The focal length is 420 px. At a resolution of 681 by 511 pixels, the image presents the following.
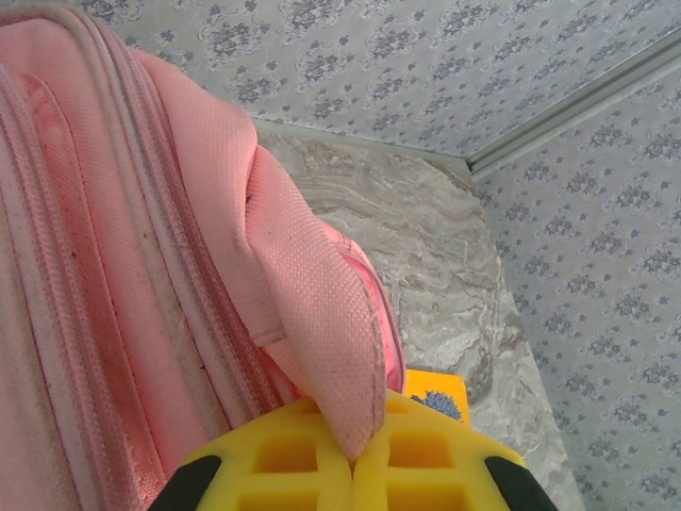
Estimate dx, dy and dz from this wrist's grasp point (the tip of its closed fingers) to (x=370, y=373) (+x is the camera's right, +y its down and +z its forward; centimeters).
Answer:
(0.3, -1.5, -2.1)

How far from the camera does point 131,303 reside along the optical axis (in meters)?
0.098

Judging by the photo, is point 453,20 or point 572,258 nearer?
point 453,20

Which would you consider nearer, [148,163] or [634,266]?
[148,163]

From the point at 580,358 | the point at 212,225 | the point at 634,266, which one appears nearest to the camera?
the point at 212,225

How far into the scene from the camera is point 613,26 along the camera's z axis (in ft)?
1.881

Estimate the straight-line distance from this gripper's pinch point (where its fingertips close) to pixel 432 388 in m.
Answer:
0.501

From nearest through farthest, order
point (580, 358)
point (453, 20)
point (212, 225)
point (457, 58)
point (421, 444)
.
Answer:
point (421, 444) < point (212, 225) < point (453, 20) < point (457, 58) < point (580, 358)

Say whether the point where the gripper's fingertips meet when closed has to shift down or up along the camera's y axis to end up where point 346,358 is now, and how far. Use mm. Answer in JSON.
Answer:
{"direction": "up", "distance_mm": 17}

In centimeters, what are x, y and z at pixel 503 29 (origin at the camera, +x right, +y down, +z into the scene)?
(19.9, -28.5, 52.0)

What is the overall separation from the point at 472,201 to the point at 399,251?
26.9cm

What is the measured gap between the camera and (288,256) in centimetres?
8.4

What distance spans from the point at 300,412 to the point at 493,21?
0.560 meters

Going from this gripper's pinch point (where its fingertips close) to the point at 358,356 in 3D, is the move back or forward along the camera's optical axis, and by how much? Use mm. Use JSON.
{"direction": "back", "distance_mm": 21}

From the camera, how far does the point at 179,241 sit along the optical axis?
0.095 metres

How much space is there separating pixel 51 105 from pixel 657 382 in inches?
33.67

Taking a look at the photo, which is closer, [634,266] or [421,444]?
[421,444]

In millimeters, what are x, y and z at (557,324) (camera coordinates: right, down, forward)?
(406, 131, 797)

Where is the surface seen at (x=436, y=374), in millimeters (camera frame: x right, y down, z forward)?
(126, 163, 575)

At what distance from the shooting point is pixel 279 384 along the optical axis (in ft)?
0.296

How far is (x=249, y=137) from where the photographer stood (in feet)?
0.330

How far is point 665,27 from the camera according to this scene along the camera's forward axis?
0.609 meters

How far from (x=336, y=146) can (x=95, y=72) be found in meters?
0.531

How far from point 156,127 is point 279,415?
0.249 feet

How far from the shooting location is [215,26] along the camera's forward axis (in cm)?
40.6

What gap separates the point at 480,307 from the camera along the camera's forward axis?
28.03 inches

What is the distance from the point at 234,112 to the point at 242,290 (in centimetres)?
4.7
